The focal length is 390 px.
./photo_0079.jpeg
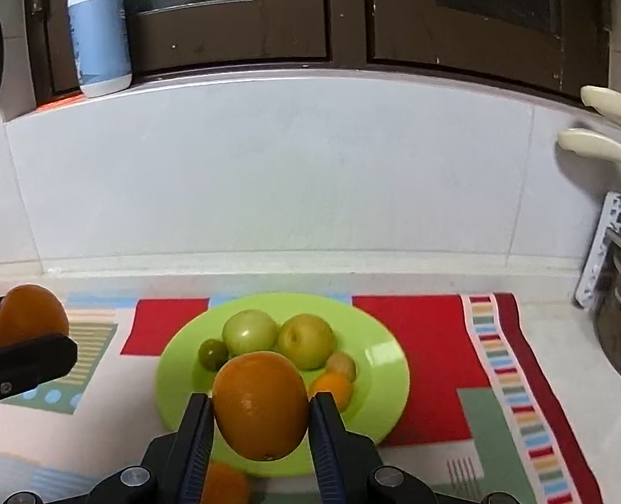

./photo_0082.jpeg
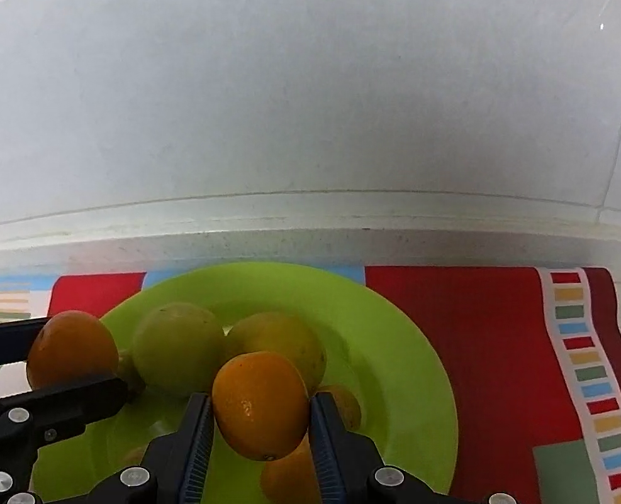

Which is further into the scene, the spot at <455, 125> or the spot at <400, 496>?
the spot at <455, 125>
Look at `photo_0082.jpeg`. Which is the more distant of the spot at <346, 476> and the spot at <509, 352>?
the spot at <509, 352>
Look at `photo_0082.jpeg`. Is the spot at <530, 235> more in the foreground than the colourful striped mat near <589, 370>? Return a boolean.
false
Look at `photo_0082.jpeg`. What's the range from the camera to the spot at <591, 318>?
around 0.22 meters
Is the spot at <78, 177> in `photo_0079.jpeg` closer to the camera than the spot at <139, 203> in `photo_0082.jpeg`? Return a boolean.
false
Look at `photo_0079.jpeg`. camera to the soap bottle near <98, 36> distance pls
around 0.31 meters
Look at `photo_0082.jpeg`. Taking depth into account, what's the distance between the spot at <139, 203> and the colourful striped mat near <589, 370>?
around 0.33 meters
